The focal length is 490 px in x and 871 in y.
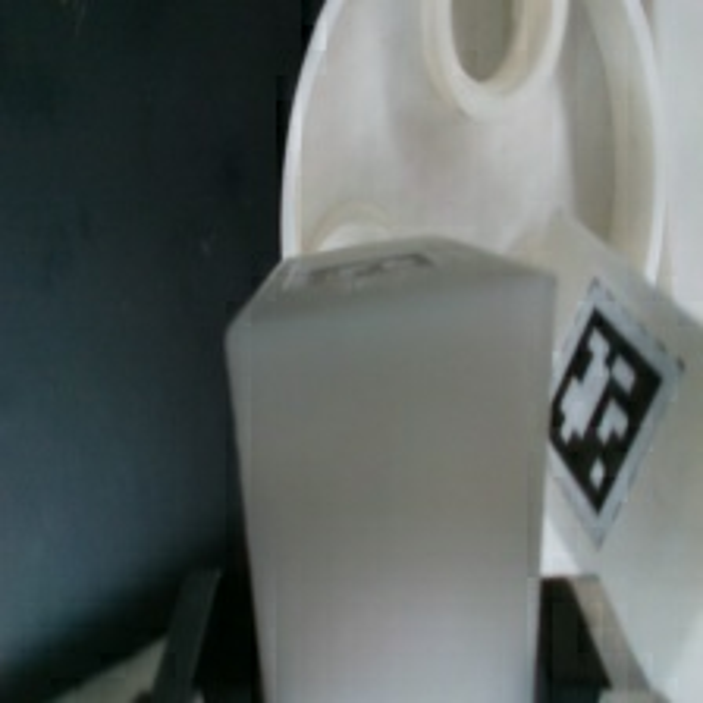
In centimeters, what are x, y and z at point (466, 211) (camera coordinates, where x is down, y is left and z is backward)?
(-2.3, -3.4, -15.2)

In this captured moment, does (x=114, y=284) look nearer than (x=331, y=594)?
No

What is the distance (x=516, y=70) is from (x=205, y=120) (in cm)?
9.2

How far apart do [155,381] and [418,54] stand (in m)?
0.100

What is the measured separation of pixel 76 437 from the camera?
162mm

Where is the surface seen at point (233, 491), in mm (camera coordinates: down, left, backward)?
(28, 42, -169)

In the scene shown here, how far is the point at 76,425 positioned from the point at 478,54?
5.62 inches

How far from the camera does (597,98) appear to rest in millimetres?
149

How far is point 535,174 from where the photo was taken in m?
0.151

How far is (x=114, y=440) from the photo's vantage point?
16.3cm

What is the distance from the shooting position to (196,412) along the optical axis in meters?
0.163

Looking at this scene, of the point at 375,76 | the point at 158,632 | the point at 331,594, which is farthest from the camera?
the point at 158,632

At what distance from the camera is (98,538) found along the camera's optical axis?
168 millimetres

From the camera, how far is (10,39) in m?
0.141

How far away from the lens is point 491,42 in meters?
0.149

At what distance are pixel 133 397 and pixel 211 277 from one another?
3.4 centimetres

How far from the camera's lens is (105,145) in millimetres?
147

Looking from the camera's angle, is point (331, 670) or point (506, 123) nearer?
point (331, 670)

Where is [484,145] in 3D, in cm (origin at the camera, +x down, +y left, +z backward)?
(-3.4, -3.8, -14.9)

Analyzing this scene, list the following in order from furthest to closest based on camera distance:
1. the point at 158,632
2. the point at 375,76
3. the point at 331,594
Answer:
1. the point at 158,632
2. the point at 375,76
3. the point at 331,594

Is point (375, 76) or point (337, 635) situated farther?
point (375, 76)

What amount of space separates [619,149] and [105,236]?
157 mm

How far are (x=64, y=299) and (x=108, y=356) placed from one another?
0.62 inches
